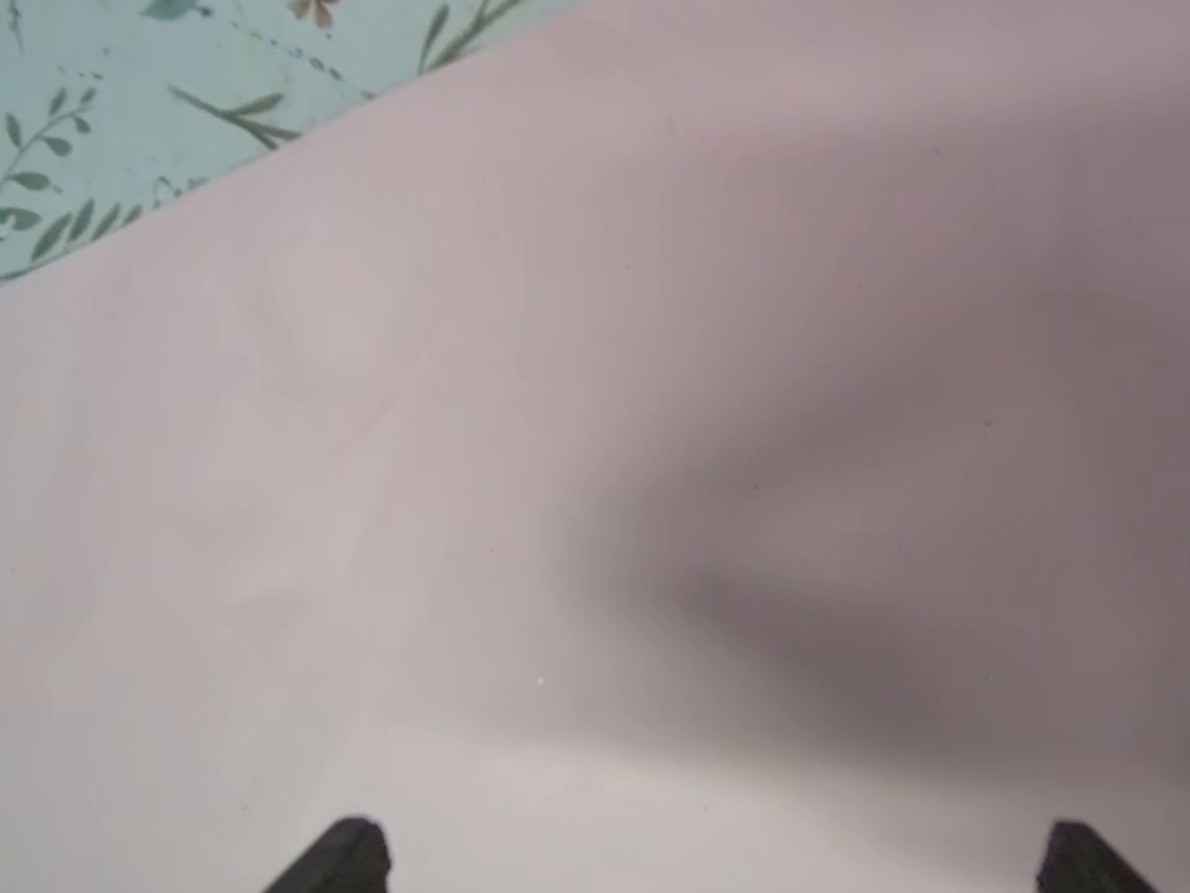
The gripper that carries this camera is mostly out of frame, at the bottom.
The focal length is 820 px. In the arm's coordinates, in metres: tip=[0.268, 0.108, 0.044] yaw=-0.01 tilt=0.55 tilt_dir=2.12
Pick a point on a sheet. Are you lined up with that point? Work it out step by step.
Sheet: pixel (693, 448)
Where the gripper would land: (773, 751)
Offset right in the image ≈ -0.012 m
Offset up in the image ≈ 0.043 m
Image right, in the arm's axes = (cos(yaw), sin(yaw)) = (cos(-0.01), sin(-0.01)) = (1.000, -0.010)
Image up, in the arm's axes = (-sin(yaw), cos(yaw)) = (0.010, 1.000)
Move = offset right × image right + offset up × image up = -0.012 × (1.000, -0.010) + 0.043 × (0.010, 1.000) = (-0.012, 0.043) m
Target = tip + move = (0.268, 0.108) + (-0.012, 0.043) = (0.256, 0.151) m
Length of the move = √((-0.012)² + 0.043²) = 0.045 m
Lined up (within 0.02 m)? 0.045 ≥ 0.02, so no
